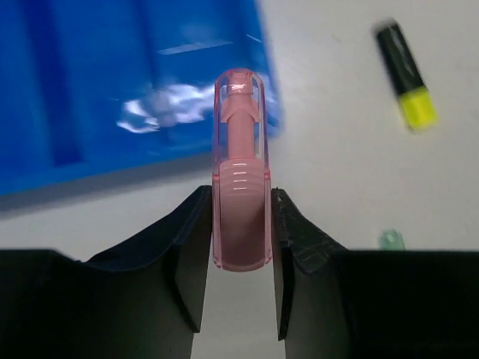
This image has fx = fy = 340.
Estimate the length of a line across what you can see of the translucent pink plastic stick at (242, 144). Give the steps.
Physical size ≈ 9.2 cm
Edges: (242, 68), (242, 271)
Size in pixels = 271 - 68 = 203 px
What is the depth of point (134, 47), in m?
0.310
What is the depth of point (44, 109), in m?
0.297
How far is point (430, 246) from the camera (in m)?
0.348
